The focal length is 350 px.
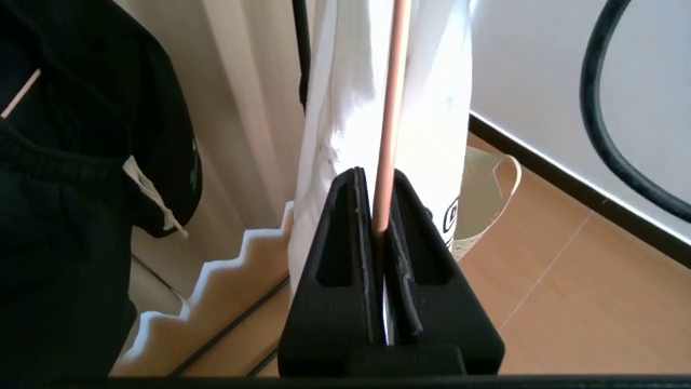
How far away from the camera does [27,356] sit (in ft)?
1.187

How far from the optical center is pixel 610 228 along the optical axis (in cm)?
133.4

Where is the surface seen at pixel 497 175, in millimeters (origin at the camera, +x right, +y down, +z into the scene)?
(506, -60, 1137)

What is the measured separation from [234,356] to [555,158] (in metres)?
1.414

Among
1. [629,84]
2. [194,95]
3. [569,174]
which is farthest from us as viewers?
[569,174]

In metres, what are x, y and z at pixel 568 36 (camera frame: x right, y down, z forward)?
(0.734, -0.512, 1.122)

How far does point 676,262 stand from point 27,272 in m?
1.753

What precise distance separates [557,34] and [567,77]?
0.150m

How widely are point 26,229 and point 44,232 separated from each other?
1.6 centimetres

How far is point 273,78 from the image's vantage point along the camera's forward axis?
84.6 centimetres

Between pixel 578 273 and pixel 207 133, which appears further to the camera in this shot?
pixel 578 273

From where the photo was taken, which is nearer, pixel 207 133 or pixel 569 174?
pixel 207 133

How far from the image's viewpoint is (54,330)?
380 millimetres

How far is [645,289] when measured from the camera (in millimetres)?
1193

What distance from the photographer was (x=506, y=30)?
1.262 meters

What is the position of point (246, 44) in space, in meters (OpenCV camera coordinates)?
(-0.203, -0.316, 0.739)

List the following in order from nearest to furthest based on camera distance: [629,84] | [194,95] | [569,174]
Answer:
[194,95] → [629,84] → [569,174]

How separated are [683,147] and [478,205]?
0.602m

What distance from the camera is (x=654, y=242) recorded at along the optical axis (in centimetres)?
125.2

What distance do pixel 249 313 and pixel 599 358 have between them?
1.132m

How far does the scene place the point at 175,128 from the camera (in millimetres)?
577

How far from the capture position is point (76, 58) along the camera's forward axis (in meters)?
0.381

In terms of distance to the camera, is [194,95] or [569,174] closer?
[194,95]
